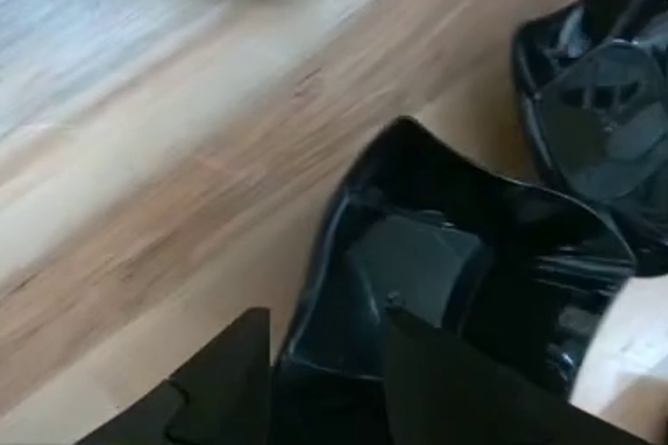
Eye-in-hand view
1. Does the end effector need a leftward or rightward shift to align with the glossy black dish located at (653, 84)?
Right
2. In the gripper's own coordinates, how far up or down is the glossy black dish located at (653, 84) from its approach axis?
Up 4.2 cm
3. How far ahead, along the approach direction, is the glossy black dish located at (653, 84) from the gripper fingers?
~6.3 cm
